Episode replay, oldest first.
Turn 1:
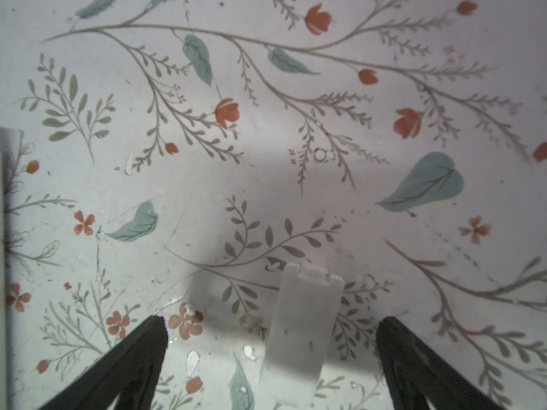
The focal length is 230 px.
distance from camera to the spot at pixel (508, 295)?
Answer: 9.5 cm
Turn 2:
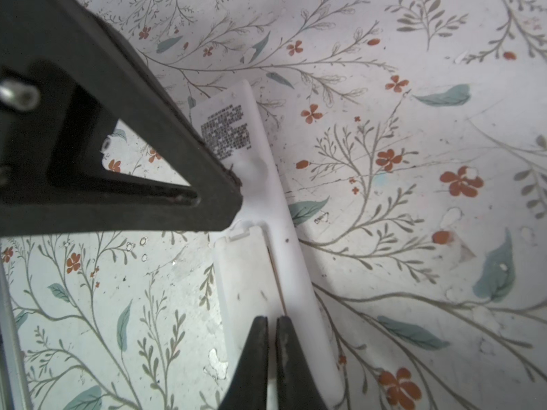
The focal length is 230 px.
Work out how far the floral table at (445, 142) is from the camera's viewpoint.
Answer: 12.5 cm
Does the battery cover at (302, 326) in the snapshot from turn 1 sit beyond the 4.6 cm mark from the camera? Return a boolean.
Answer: true
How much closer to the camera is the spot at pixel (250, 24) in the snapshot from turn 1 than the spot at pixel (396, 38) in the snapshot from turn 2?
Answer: 5.4 cm
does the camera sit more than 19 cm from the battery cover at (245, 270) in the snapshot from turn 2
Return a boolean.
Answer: false
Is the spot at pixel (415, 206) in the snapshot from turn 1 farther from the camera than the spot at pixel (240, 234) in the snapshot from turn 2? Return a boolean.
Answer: false
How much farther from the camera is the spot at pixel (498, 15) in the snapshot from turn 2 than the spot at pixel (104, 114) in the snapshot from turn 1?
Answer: 2.6 cm
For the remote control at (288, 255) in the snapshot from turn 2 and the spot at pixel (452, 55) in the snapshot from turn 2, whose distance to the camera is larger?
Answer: the spot at pixel (452, 55) in the snapshot from turn 2
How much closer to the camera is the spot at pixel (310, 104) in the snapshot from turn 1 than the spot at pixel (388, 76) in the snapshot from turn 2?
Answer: 4.8 cm
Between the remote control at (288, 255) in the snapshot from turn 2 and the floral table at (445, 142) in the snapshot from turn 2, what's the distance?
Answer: 10.3 cm
